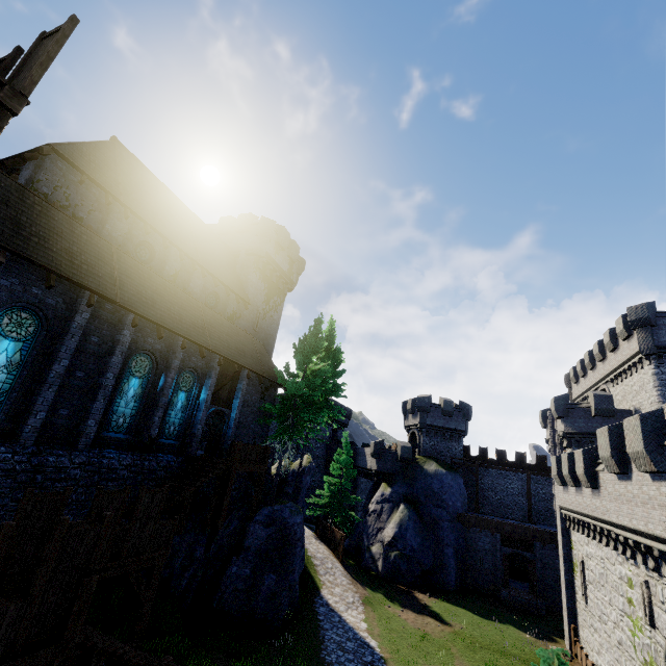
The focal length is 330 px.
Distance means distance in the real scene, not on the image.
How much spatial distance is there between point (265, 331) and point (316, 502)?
738 inches

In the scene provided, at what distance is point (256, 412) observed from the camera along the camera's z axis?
2447cm

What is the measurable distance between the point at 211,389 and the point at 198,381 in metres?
0.94

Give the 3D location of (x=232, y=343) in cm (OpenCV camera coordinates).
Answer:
(-676, 74, 2242)

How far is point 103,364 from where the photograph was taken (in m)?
14.2

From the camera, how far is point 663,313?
2520 cm

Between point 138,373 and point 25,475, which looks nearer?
point 25,475

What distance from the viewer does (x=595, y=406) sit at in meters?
28.0

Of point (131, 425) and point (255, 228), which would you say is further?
point (255, 228)

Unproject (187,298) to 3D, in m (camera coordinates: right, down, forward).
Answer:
(-8.75, -2.10, 20.06)

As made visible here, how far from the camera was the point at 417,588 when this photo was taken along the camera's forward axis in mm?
27469

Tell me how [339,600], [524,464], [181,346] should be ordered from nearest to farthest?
[181,346], [339,600], [524,464]

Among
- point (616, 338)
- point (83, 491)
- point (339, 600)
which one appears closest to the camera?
point (83, 491)

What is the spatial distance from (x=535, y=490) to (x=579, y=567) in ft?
56.3

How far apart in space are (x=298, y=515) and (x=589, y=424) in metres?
25.9

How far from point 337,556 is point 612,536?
68.9ft

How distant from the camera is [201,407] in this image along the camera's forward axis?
19047 millimetres

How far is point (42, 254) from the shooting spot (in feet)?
39.2

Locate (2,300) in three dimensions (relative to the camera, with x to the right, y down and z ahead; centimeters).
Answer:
(-1104, -110, 1112)

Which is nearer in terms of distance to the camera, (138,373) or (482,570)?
(138,373)

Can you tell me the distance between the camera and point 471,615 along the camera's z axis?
2372cm

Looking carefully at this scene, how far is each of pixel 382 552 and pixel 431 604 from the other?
6.45 metres

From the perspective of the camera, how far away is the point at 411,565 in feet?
94.3
